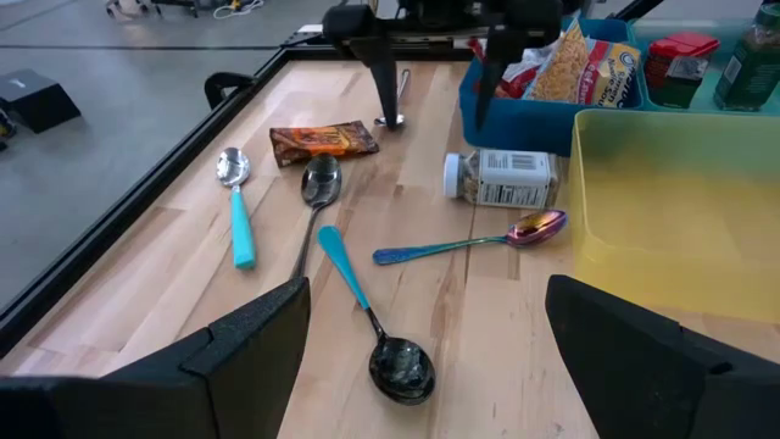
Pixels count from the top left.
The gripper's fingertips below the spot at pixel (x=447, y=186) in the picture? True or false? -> True
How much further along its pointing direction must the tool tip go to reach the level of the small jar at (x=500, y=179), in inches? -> ~10.4 inches
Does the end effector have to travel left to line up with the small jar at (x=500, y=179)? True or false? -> False
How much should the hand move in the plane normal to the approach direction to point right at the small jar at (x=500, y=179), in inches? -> Right: 3.5 inches / down: 1.3 inches
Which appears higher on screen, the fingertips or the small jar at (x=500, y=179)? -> The small jar at (x=500, y=179)
